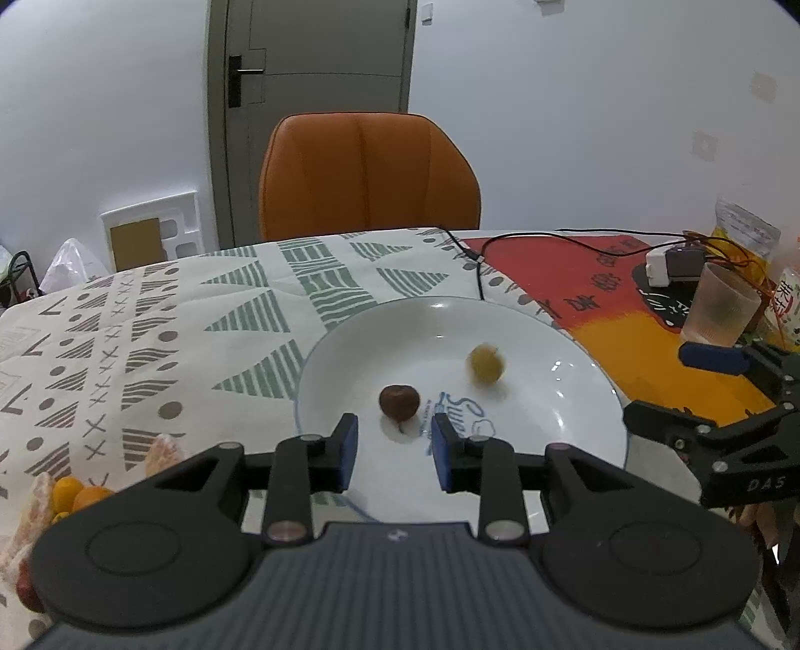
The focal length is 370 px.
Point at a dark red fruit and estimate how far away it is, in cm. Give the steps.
Pixel: (398, 400)
Endpoints: (385, 387), (414, 416)
Apparent size = sqrt((414 - 385)**2 + (416 - 387)**2) = 41 px
Actual size ~ 2.6 cm
Distance from the camera = focal length * actual size / apparent size = 370 * 2.6 / 41 = 23.5 cm
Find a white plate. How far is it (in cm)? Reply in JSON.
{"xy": [574, 359], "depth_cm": 25.3}
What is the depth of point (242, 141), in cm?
130.6
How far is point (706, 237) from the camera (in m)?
0.473
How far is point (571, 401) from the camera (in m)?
0.237
